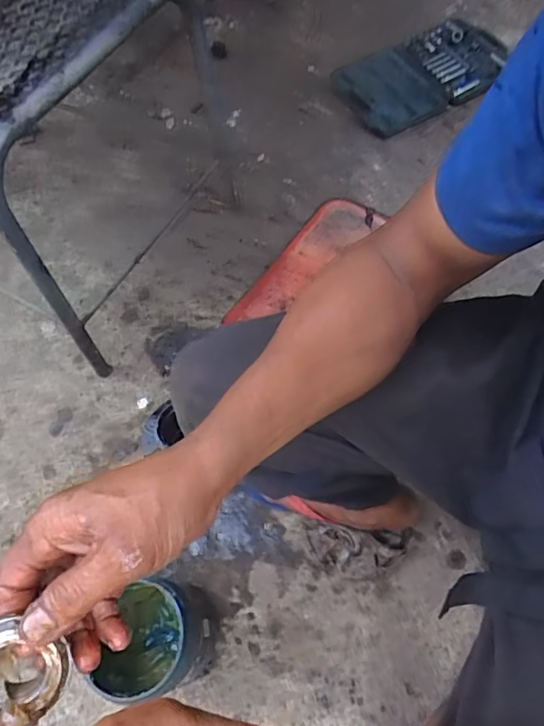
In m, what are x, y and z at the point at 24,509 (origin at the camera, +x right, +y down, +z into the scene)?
(-0.402, 0.238, 0.857)

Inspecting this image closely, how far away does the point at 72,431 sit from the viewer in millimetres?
918

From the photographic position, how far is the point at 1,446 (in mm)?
915

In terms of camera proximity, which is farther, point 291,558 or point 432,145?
point 432,145

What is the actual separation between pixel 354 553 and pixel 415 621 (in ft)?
0.410

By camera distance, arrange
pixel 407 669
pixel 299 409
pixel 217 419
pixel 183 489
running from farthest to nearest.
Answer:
1. pixel 407 669
2. pixel 299 409
3. pixel 217 419
4. pixel 183 489

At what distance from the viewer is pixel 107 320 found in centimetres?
101.5

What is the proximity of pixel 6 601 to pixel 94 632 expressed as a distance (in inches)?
2.09

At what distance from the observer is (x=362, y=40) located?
135.5cm

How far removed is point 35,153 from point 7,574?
45.91 inches

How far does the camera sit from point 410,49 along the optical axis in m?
1.237

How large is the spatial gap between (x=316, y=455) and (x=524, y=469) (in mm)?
173

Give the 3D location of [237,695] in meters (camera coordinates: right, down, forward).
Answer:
(-0.047, 0.449, 0.712)

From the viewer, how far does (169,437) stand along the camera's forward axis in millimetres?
804

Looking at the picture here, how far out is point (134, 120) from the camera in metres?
1.287

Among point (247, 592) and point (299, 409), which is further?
point (247, 592)

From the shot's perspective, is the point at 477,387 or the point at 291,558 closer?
the point at 477,387

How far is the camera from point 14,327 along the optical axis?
1.015 metres

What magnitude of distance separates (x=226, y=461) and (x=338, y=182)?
36.64 inches

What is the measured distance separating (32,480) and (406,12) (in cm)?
142.4

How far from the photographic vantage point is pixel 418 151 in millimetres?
1101

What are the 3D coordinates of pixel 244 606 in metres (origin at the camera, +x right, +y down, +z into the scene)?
(-0.040, 0.355, 0.769)

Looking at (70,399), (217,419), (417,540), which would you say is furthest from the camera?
(70,399)
